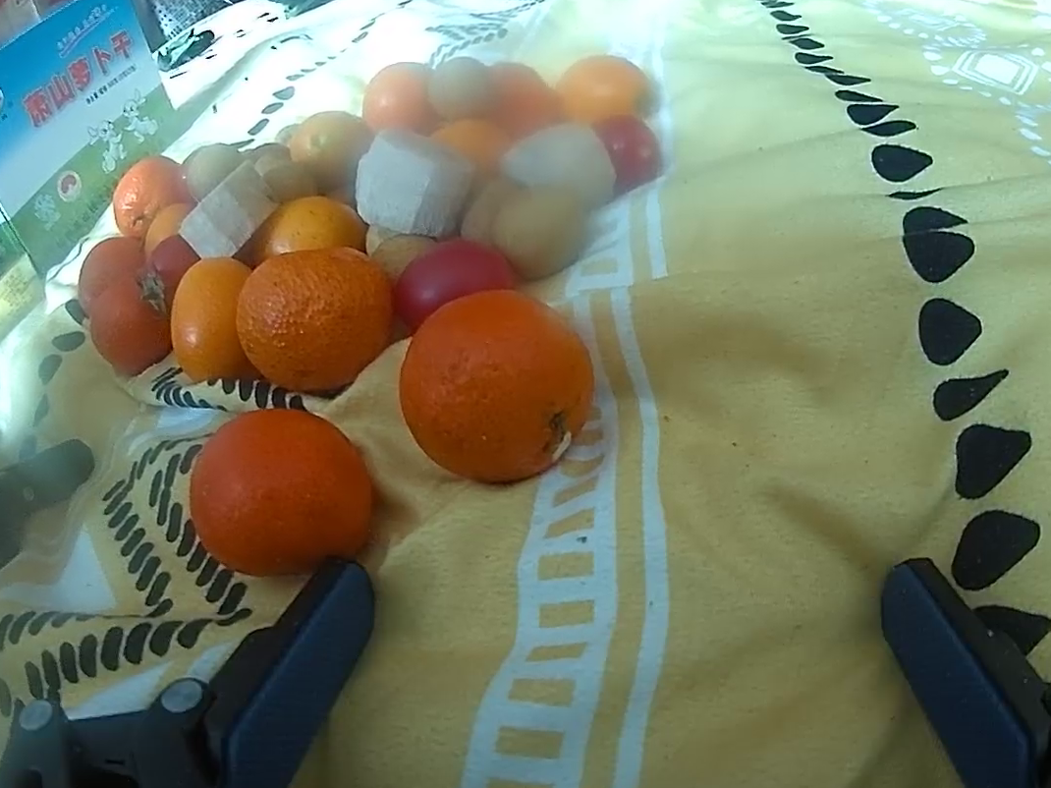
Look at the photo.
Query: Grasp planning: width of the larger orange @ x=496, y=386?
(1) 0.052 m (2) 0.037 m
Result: (2)
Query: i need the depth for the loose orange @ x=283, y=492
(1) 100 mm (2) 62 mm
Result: (1)
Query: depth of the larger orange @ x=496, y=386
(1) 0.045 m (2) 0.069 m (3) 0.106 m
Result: (3)
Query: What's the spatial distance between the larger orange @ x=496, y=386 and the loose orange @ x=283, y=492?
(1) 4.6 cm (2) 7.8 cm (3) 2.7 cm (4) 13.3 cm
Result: (1)
